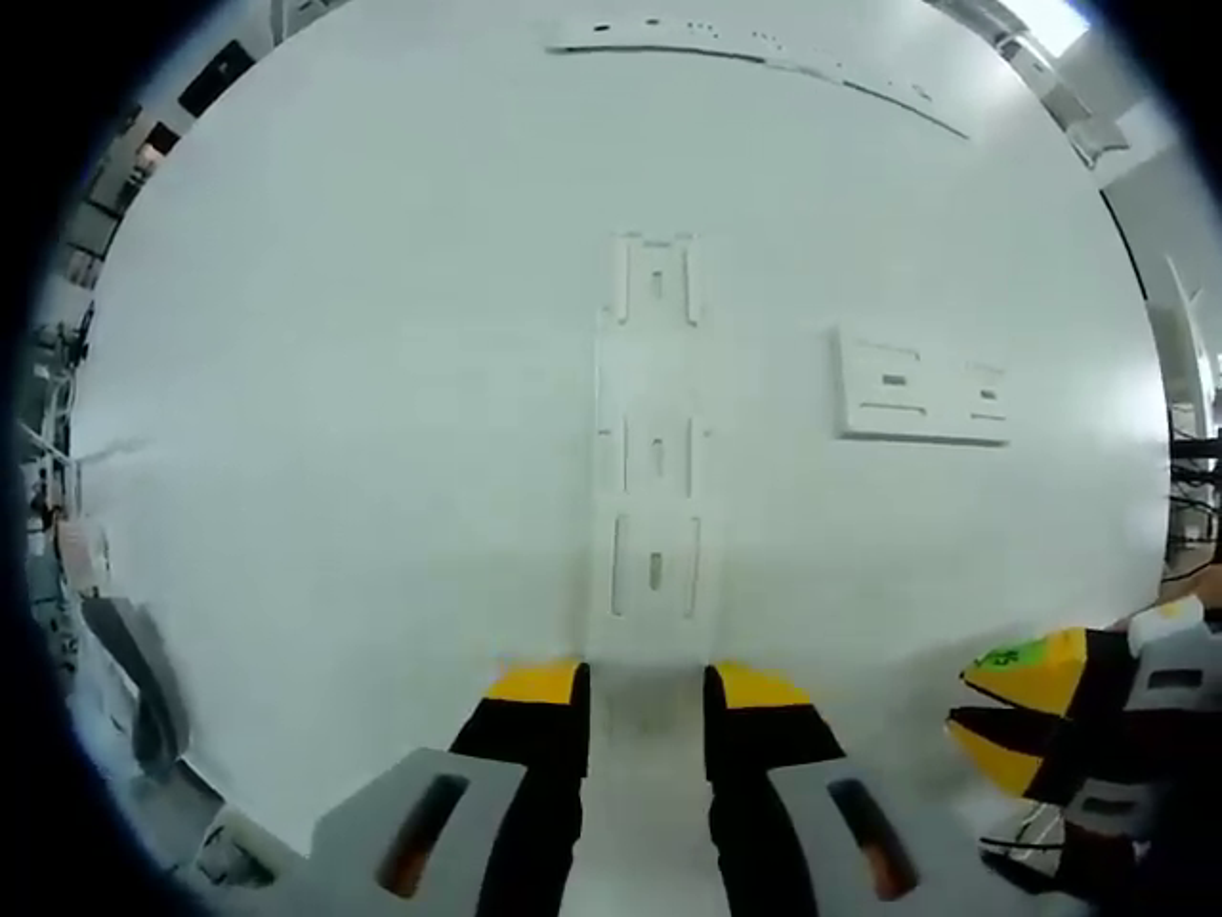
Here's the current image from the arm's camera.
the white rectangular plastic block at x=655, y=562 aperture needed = 26 mm
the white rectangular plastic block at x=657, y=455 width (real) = 20 mm
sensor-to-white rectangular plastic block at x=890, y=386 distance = 124 mm
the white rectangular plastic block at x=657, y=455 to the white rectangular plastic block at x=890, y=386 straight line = 90 mm
